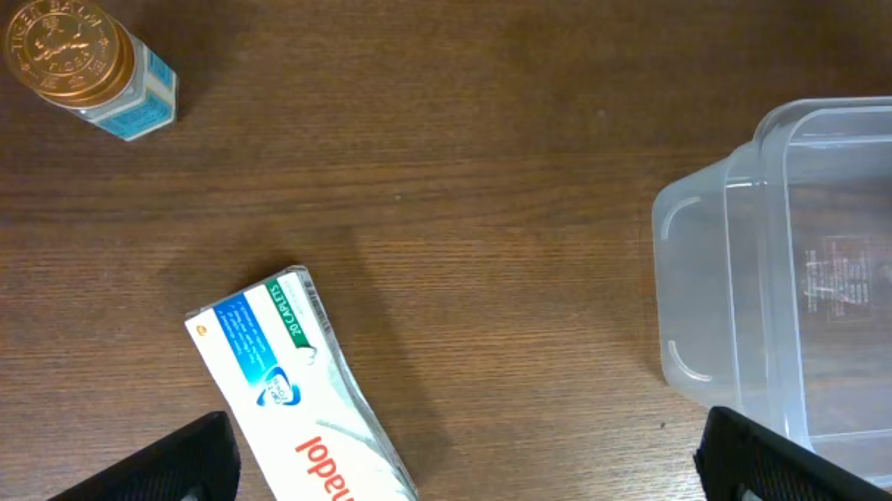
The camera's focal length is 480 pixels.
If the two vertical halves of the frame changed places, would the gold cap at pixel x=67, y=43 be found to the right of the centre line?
Yes

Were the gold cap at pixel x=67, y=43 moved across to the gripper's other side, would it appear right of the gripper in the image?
Yes

